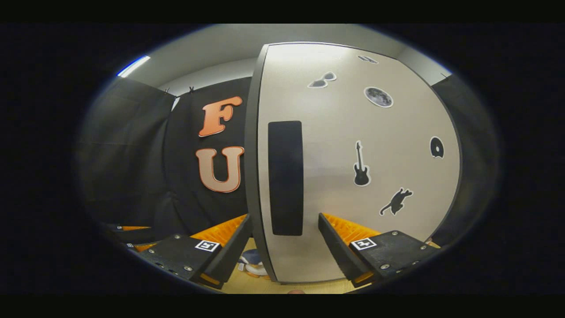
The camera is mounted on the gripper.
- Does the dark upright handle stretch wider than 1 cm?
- yes
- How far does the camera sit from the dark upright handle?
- 14 cm
